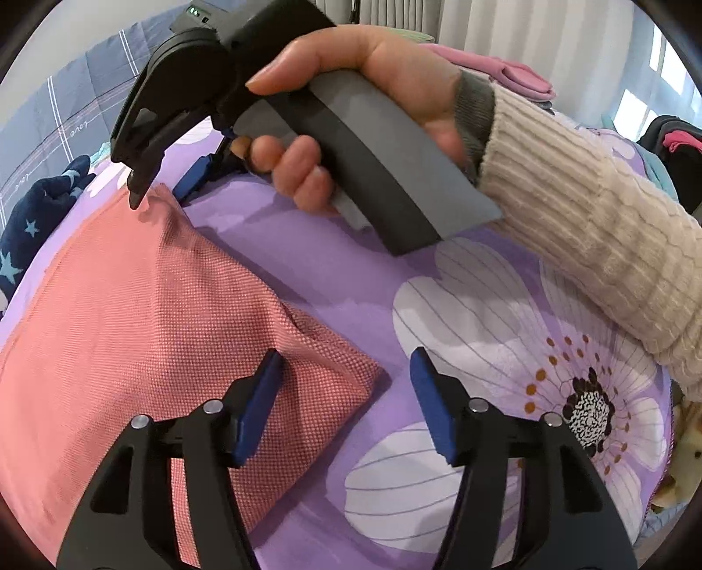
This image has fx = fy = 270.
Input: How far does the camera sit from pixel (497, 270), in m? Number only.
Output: 0.13
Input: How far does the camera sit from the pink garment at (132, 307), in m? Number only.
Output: 0.12
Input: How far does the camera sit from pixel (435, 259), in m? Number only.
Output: 0.14
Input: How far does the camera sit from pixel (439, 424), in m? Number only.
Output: 0.07
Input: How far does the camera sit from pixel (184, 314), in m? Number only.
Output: 0.11
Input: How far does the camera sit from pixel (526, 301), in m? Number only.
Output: 0.13
